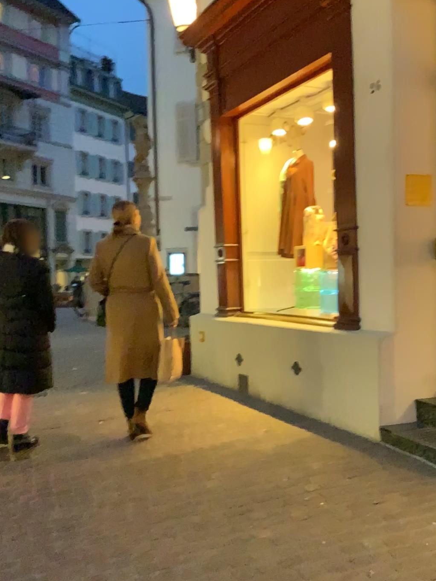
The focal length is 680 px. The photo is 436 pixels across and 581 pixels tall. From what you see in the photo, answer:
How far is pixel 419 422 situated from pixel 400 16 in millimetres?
2580

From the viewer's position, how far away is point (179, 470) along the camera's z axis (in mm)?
4003

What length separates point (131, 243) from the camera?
4839mm

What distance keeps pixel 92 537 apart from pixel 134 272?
2.08m

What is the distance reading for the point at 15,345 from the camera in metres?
4.75

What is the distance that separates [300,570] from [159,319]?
2.48m

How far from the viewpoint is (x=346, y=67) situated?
4.90 m

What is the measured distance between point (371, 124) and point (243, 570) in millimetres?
3109

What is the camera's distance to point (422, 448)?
13.1ft

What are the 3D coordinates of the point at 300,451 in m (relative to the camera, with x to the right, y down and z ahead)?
(0.52, 1.01, 4.25)

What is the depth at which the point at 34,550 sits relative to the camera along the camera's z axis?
3.02m

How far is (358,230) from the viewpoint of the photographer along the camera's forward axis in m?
4.79

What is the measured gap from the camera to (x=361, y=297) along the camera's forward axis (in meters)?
4.78

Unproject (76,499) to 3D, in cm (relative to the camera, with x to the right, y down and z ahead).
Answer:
(-75, 111, 364)

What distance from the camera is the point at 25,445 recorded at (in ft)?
15.8

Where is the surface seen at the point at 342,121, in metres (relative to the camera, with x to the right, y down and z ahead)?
(0.91, -1.24, 4.96)

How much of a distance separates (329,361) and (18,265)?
228 cm
